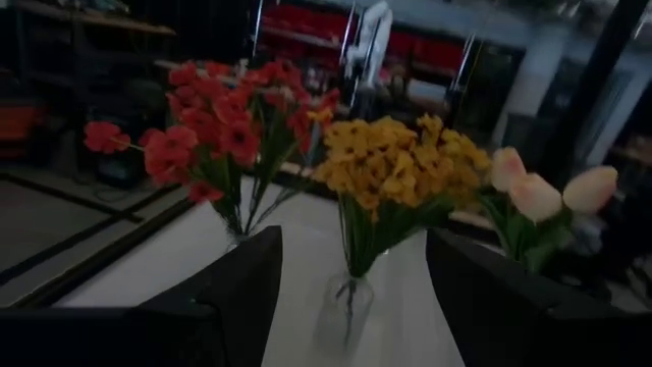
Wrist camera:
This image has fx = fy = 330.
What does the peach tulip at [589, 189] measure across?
32 millimetres
